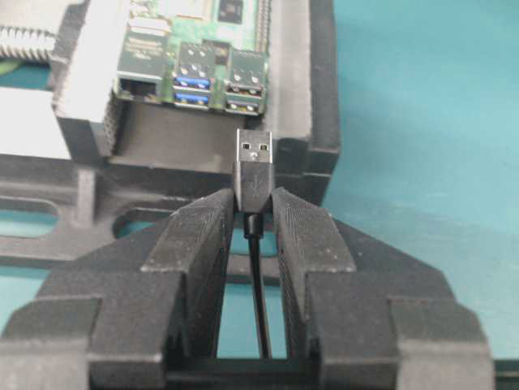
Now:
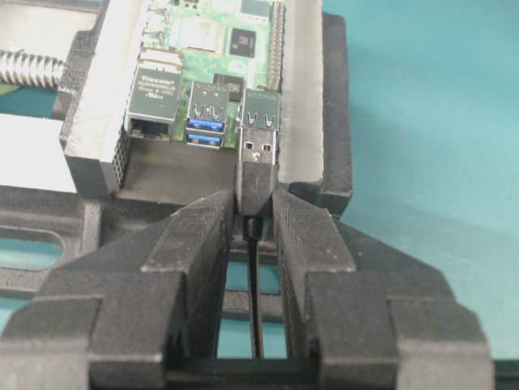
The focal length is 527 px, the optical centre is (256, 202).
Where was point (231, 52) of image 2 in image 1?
[219, 19]
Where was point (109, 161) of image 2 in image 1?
[99, 121]
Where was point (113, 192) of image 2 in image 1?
[105, 157]
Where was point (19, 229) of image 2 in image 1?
[16, 199]
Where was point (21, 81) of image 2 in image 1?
[15, 55]
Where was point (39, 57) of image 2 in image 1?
[32, 30]
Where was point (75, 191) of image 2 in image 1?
[68, 157]
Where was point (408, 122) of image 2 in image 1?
[399, 92]
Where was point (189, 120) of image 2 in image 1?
[176, 79]
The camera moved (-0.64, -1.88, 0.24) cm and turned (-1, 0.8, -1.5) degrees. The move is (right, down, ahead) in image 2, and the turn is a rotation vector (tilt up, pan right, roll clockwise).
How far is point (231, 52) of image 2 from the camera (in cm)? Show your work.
In image 1: (219, 19)
Lens distortion: small
Without the rotation = (219, 19) rotated by (1, -0.8, 1.5) degrees = (216, 7)
Shift in y = 7 - 52 = -45 px
Pixels from centre = 7 - 202 = -195 px
Depth = (focal length * move down - pixels from centre * move ahead) / shift = (527 * (-1.88) - (-195) * 0.24) / (-45) = (-990.76 - (-46.8)) / (-45) = -943.96 / (-45) = 21.0 cm
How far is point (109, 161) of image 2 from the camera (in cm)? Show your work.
In image 1: (99, 121)
Lens distortion: small
Without the rotation = (99, 121) rotated by (1, -0.8, 1.5) degrees = (93, 107)
Shift in y = 107 - 161 = -54 px
Pixels from centre = 107 - 202 = -95 px
Depth = (focal length * move down - pixels from centre * move ahead) / shift = (527 * (-1.88) - (-95) * 0.24) / (-54) = (-990.76 - (-22.8)) / (-54) = -967.96 / (-54) = 17.9 cm
